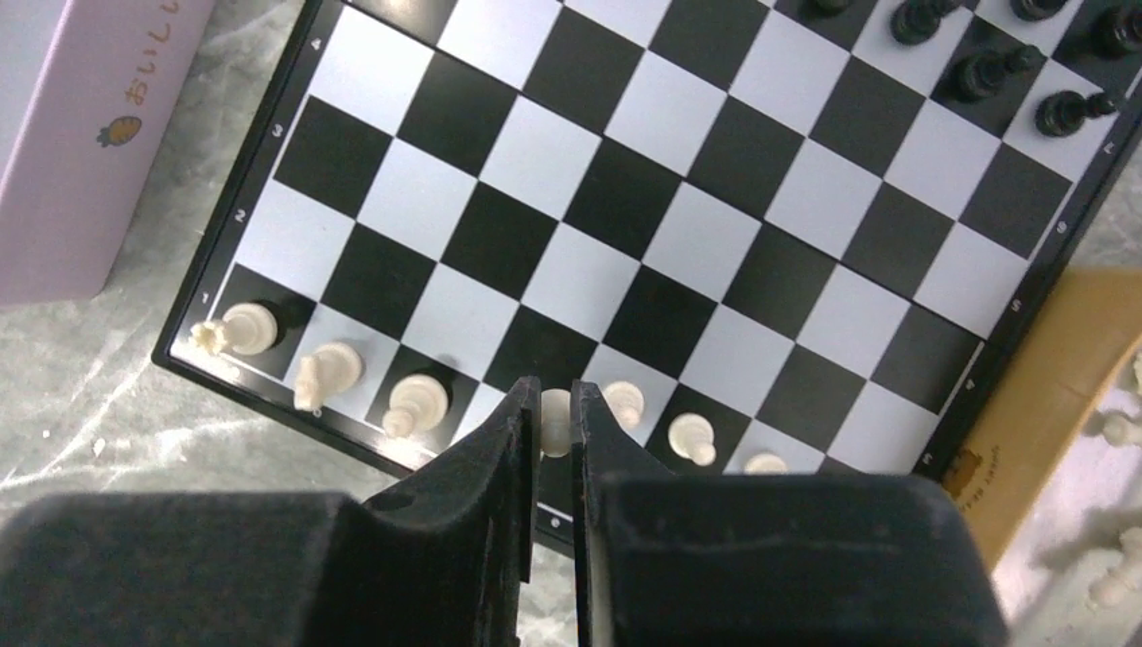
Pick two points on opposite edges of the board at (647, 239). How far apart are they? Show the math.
True size ≈ 31.3 cm
Opposite edges: (204, 239), (1076, 239)
Size in pixels = 1076 - 204 = 872 px
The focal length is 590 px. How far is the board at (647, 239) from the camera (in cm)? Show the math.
Depth = focal length × true size / size in pixels = 590 × 31.3 / 872 = 21.2 cm
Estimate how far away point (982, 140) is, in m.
0.205
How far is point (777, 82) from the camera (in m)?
0.201
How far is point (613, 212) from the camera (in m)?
0.204
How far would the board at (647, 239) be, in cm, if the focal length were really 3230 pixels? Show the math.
Depth = focal length × true size / size in pixels = 3230 × 31.3 / 872 = 115.9 cm
